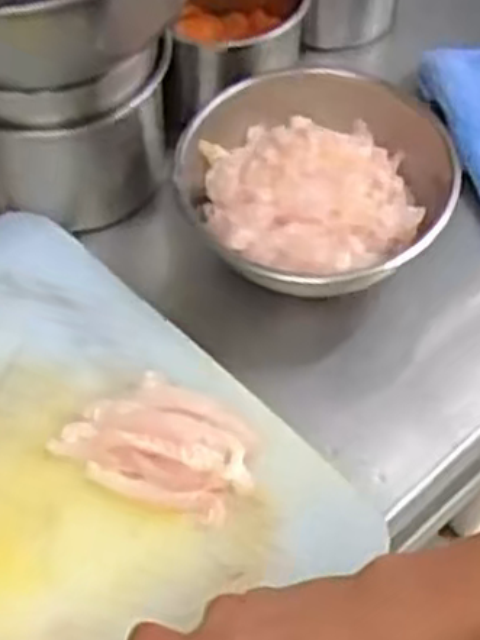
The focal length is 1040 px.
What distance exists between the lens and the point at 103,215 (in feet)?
2.305

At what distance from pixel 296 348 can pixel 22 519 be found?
20.7 centimetres

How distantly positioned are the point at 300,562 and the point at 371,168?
0.795 feet

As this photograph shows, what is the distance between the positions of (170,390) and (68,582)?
0.409 ft

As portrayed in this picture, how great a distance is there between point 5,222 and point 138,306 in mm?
111

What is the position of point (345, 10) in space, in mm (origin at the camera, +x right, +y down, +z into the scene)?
(78, -227, 794)

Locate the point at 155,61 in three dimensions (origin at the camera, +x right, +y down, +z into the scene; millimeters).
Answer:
(-51, -157, 656)

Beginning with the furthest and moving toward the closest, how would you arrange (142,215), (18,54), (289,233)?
(142,215), (289,233), (18,54)

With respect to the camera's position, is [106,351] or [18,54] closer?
[18,54]

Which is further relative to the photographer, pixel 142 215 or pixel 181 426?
pixel 142 215

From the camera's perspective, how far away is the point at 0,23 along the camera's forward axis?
1.755 feet

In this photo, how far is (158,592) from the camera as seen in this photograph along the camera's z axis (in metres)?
0.541

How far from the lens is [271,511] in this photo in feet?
1.884

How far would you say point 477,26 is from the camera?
1.195 m

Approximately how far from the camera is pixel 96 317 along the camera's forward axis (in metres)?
0.649

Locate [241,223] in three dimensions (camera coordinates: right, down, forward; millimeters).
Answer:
(1, -57, 630)

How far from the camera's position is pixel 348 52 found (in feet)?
2.681

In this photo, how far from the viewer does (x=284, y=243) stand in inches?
24.34

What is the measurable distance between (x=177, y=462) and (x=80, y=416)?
68 millimetres

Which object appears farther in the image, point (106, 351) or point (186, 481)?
point (106, 351)

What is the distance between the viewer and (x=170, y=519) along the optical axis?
563mm

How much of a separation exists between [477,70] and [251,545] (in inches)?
14.83

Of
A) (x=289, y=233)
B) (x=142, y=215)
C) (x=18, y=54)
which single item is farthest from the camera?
(x=142, y=215)
